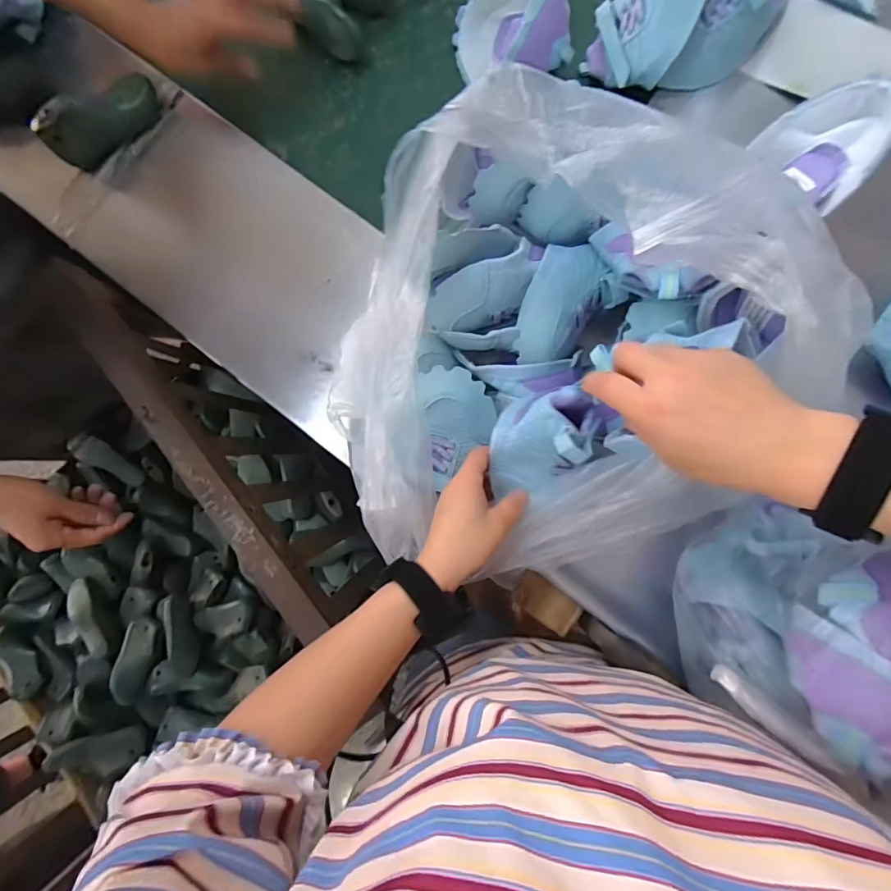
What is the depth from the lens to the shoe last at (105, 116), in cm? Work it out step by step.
Opposite edges: (51, 151), (149, 78)
Real span across the line of sight ≈ 14.5 cm
Span in the image = √((149 − 51)² + (151 − 78)²) = 122 px
Focal length ≈ 460 px
Depth = focal length × real span ÷ span in the image = 460 × 14.5 ÷ 122 = 54.7 cm
